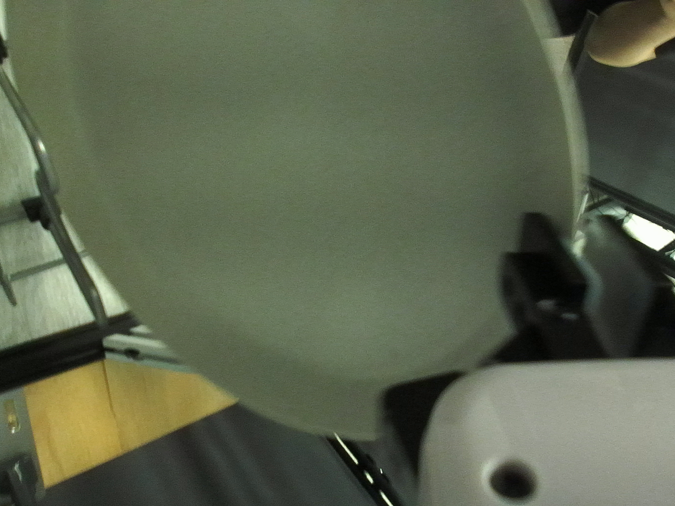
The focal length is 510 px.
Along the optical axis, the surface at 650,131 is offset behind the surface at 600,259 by 184.4 cm.
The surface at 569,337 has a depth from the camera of 10.5 cm.
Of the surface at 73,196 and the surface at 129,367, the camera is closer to the surface at 73,196.
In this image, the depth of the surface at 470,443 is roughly 7.0 cm.
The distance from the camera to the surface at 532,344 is 10.9 cm.
